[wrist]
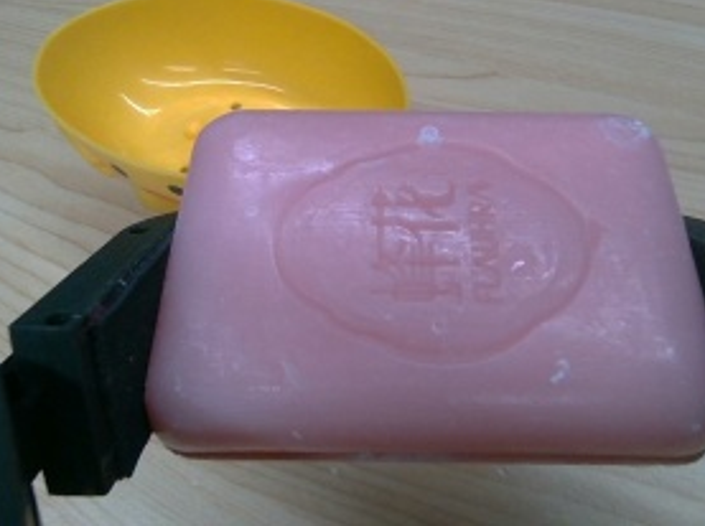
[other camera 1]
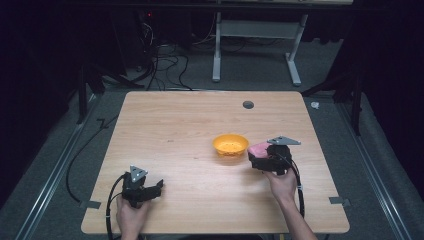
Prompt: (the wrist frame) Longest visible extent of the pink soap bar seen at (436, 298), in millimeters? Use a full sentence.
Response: The physical length of the pink soap bar seen at (436, 298) comes to roughly 73 mm.

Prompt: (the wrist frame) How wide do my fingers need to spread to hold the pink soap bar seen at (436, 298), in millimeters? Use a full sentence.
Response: The width of the pink soap bar seen at (436, 298) is 49 mm.

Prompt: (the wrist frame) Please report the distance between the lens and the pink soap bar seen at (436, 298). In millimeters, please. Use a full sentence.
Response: The depth at the pink soap bar seen at (436, 298) is 73 mm.

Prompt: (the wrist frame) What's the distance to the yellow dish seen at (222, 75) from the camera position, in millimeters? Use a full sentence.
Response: The yellow dish seen at (222, 75) lies at roughly 203 mm from the camera.

